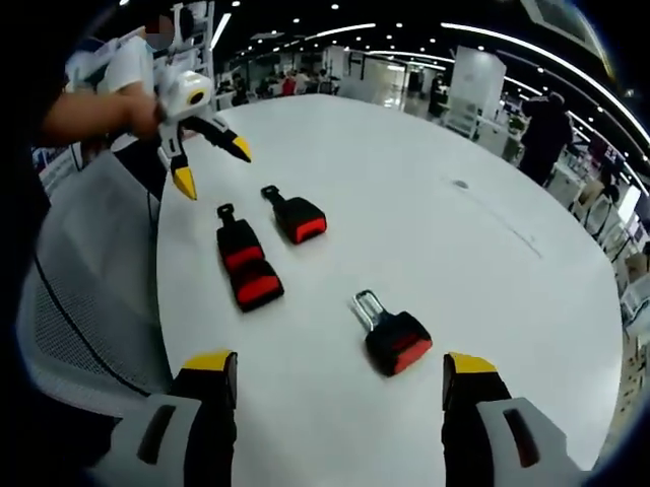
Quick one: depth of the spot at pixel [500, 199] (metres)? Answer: 0.41 meters
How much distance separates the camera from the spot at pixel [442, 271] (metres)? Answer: 0.26 meters
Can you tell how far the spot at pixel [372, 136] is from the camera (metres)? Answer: 0.61 meters
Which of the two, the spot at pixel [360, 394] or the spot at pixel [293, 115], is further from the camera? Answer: the spot at pixel [293, 115]
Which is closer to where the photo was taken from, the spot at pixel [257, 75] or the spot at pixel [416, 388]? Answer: the spot at pixel [416, 388]
